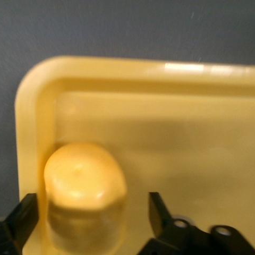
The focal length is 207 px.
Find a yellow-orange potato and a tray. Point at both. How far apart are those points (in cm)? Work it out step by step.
Yellow-orange potato: at (84, 180), depth: about 14.5 cm
Tray: at (147, 69), depth: about 16.0 cm
Difference in the image plane: about 9.6 cm
Depth difference = 16.0 - 14.5 = 1.5 cm
Distance = sqrt(difference in the image plane^2 + depth difference^2) = sqrt(9.6^2 + 1.5^2) = 9.7 cm
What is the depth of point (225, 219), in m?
0.217
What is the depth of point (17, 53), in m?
0.168
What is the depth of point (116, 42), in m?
0.177
